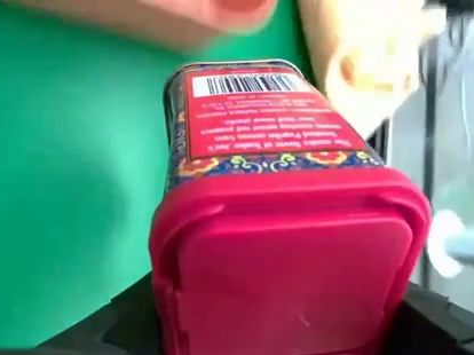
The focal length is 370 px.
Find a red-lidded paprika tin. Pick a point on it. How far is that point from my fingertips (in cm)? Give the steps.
Where the fingertips would meet: pixel (269, 271), depth ≈ 10.9 cm
Red-lidded paprika tin: pixel (290, 225), depth ≈ 5.5 cm
Ahead = object depth - fingertip depth = 5.5 - 10.9 = -5.4 cm
Right of the fingertips ≈ -0.2 cm
Down from the fingertips ≈ -1.6 cm
Distance = sqrt(ahead^2 + right^2 + down^2) = sqrt((-5.4)^2 + (-0.2)^2 + (-1.6)^2) = 5.6 cm
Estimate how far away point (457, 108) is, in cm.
190.4
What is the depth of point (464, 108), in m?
1.930
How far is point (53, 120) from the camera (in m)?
0.253
